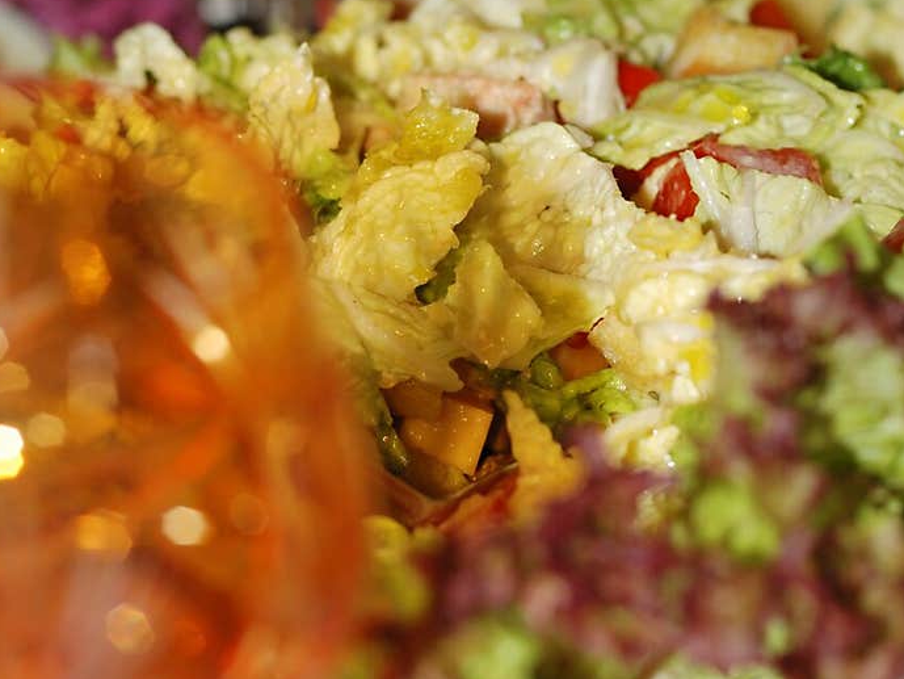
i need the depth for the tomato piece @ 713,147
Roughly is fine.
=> It's about 23 inches away.
